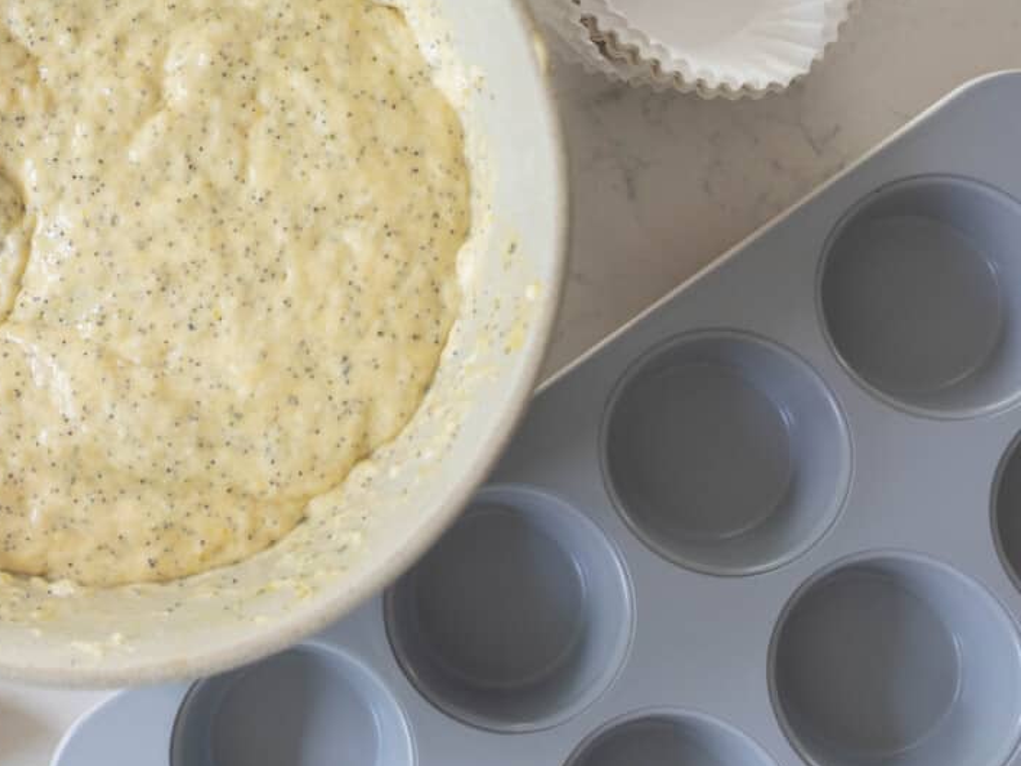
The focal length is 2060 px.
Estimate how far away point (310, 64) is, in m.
0.556
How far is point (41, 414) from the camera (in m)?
0.553
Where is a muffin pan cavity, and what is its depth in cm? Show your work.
Position in the image: (514, 614)
Endpoints: (425, 697), (600, 532)
Apparent span = √((600 - 425)² + (697 - 532)²) = 241 px
True span ≈ 7.1 cm
Depth = focal length × true span / apparent span = 2060 × 7.1 / 241 = 60.7 cm
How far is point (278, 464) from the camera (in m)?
0.552
